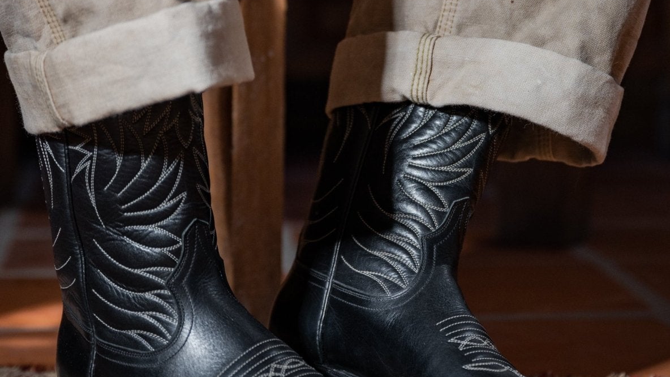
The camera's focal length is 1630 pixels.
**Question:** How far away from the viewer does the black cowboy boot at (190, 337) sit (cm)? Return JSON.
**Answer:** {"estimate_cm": 107.8}

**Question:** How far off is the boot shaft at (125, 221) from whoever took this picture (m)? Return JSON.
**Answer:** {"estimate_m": 1.093}

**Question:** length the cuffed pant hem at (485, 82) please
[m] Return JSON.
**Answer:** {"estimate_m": 0.208}

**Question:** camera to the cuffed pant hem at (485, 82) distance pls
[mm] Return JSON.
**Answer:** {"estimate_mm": 1170}

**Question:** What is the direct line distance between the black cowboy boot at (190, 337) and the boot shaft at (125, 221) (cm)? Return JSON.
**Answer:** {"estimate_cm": 8.9}

